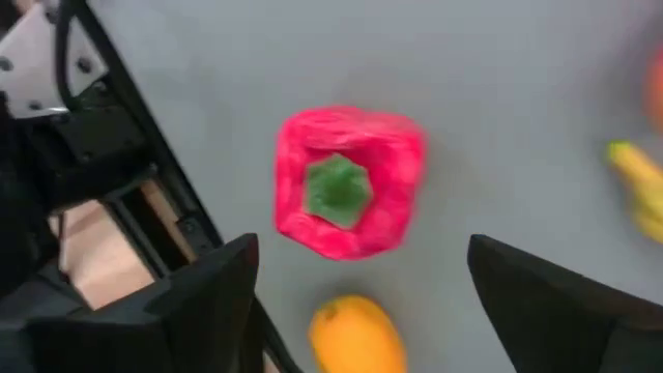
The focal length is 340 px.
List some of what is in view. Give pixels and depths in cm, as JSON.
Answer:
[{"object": "red bell pepper", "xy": [347, 181], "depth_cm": 13.8}]

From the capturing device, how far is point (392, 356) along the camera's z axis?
0.208 meters

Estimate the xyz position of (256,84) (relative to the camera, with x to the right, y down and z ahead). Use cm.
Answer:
(-4.6, -6.2, 19.9)

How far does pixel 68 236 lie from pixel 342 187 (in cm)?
27.2

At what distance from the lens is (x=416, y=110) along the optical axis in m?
0.188

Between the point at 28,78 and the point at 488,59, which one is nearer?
the point at 488,59

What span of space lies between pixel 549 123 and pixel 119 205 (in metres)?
0.281

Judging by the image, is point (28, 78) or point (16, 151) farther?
point (28, 78)

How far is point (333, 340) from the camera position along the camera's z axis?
204 mm

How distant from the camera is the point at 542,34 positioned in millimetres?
163

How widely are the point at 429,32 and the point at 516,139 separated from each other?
7.4cm

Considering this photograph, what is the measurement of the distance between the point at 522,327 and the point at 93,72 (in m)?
0.248

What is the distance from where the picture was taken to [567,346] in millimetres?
67

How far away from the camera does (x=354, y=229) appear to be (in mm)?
140

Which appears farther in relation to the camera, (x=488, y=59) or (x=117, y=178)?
(x=117, y=178)

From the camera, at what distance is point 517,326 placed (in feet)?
0.270

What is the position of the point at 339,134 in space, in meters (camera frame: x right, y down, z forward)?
(0.002, -0.023, 0.137)

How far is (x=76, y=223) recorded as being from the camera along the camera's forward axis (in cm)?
27.3
